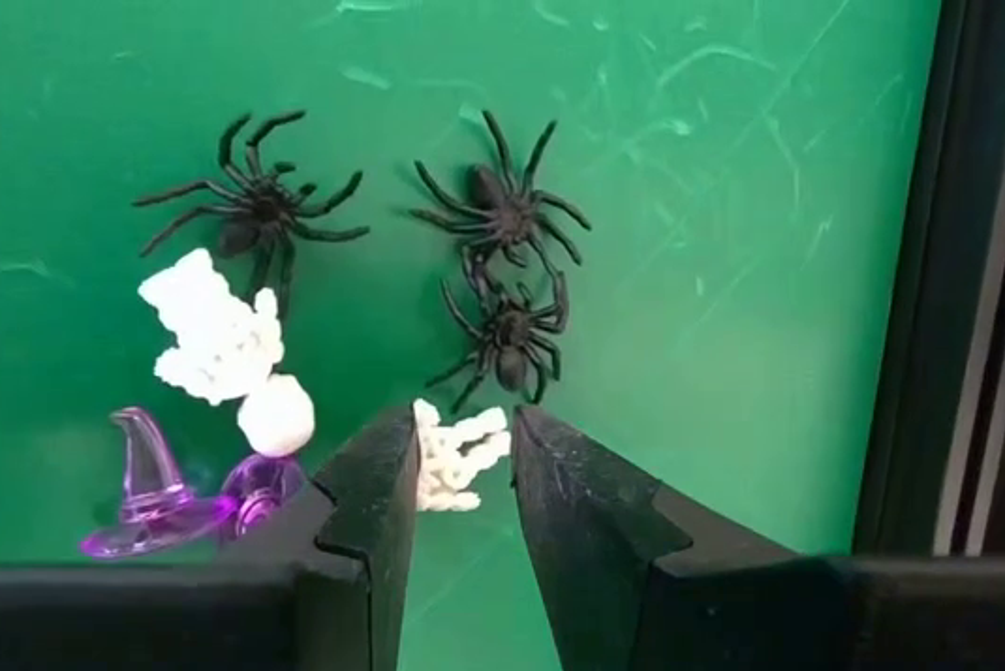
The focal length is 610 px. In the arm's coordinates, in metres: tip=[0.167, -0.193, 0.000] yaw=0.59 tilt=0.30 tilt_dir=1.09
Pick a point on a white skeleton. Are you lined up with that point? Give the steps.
White skeleton: pixel (457, 453)
Going straight down, the gripper lands at: (467, 428)
Offset right in the image ≈ -0.002 m
Offset up in the image ≈ -0.005 m
Image right, in the arm's axes = (cos(yaw), sin(yaw)) = (cos(0.59), sin(0.59)) = (0.831, 0.556)
Image up, in the arm's axes = (-sin(yaw), cos(yaw)) = (-0.556, 0.831)
Move = offset right · image right + offset up · image up = -0.002 · (0.831, 0.556) + (-0.005) · (-0.556, 0.831) = (0.001, -0.005) m
Goal = tip + move = (0.167, -0.193) + (0.001, -0.005) = (0.168, -0.198) m
Distance to move = √(0.001² + (-0.005)²) = 0.005 m
Lined up (within 0.02 m)? 0.005 < 0.02, so yes
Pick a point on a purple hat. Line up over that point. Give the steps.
Purple hat: pixel (145, 493)
Going straight down, the gripper lands at: (467, 428)
Offset right in the image ≈ -0.056 m
Offset up in the image ≈ -0.007 m
Image right, in the arm's axes = (cos(yaw), sin(yaw)) = (cos(0.59), sin(0.59)) = (0.831, 0.556)
Image up, in the arm's axes = (-sin(yaw), cos(yaw)) = (-0.556, 0.831)
Move = offset right · image right + offset up · image up = -0.056 · (0.831, 0.556) + (-0.007) · (-0.556, 0.831) = (-0.043, -0.037) m
Goal = tip + move = (0.167, -0.193) + (-0.043, -0.037) = (0.124, -0.230) m
Distance to move = √((-0.043)² + (-0.037)²) = 0.057 m
Lined up before the move (within 0.02 m)? 0.057 ≥ 0.02, so no
